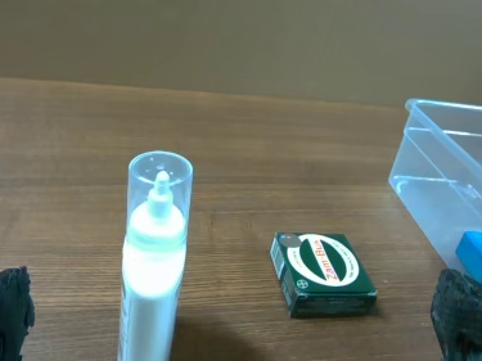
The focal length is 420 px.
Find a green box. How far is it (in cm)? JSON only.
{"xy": [329, 289], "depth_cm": 29.7}
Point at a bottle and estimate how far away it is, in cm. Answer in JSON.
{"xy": [166, 233], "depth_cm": 18.1}
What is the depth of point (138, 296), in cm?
18.2
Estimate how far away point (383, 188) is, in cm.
47.6
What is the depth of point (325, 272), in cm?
31.1
